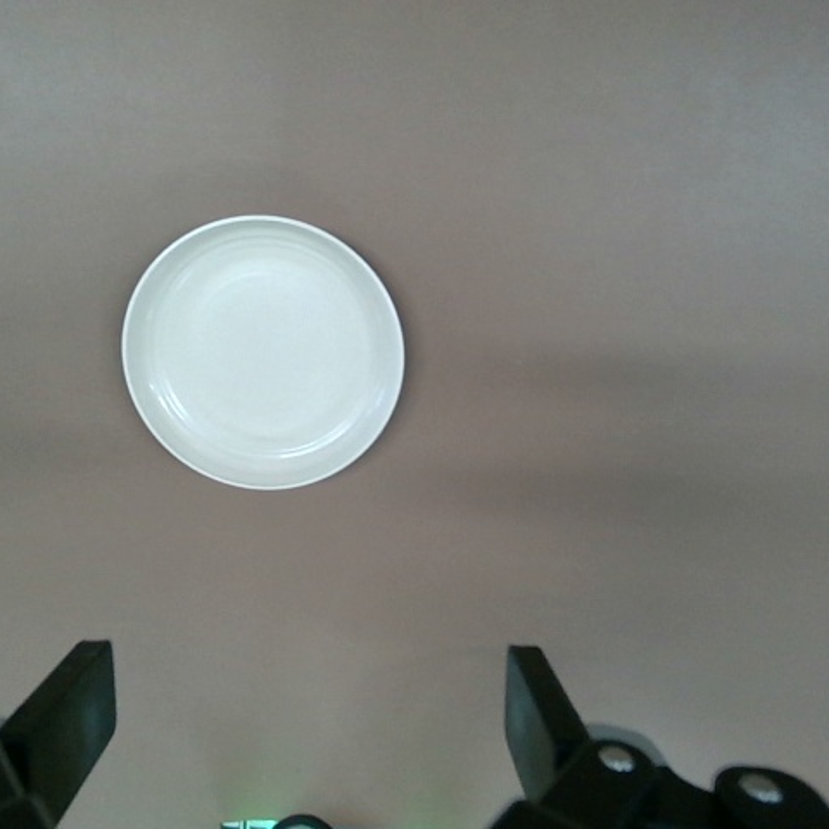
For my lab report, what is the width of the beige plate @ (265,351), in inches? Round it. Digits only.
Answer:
8
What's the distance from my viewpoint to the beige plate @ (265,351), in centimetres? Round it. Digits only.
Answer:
49
